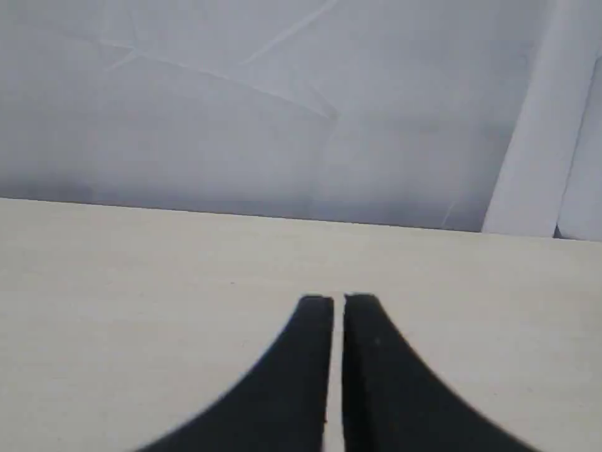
Between the white draped post at pixel (560, 126) and point (396, 306), what's the distance, in cm?
=> That's roughly 33.6 cm.
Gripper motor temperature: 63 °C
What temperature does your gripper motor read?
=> The gripper motor reads 63 °C.
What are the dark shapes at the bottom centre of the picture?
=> Your gripper's two fingers
What is the depth value of the white draped post at pixel (560, 126), in cm?
=> Roughly 69.1 cm from the viewpoint.
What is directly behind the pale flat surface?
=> A pale grey, wrinkled sheet is behind the pale flat surface.
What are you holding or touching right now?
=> You are not holding or touching anything.
